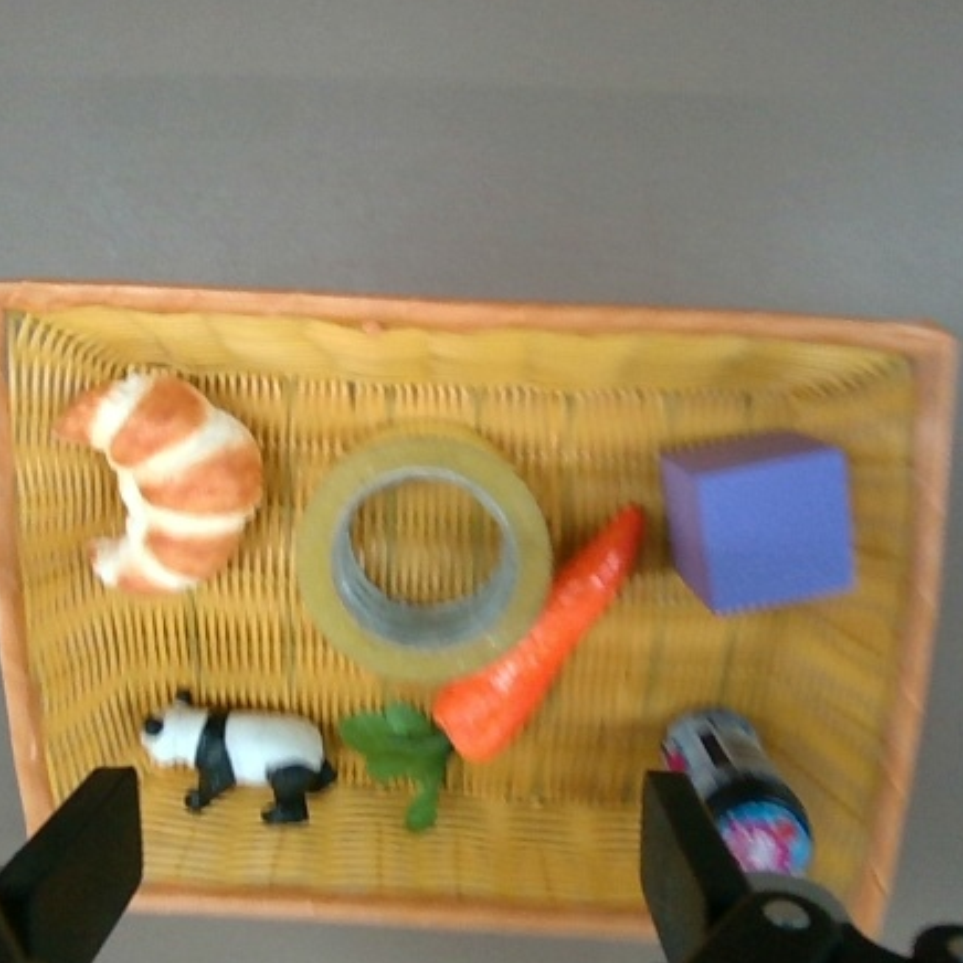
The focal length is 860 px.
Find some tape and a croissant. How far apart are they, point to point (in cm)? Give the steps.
Tape: at (400, 641), depth ~ 38.5 cm
Croissant: at (184, 460), depth ~ 36.3 cm
Difference across the image ~ 12.1 cm
Depth difference = 38.5 - 36.3 = 2.2 cm
Distance = sqrt(difference across the image**2 + depth difference**2) = sqrt(12.1**2 + 2.2**2) = 12.3 cm
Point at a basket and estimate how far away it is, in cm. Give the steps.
Position in the image: (581, 389)
Opposite edges: (436, 926), (463, 304)
Span in pixels = sqrt((463 - 436)**2 + (926 - 304)**2) = 623 px
Real span ~ 28.0 cm
Distance from the camera = focal length * real span / span in pixels = 860 * 28.0 / 623 = 38.7 cm
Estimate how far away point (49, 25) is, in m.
0.371
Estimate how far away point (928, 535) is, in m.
0.349
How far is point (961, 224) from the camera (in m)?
0.384
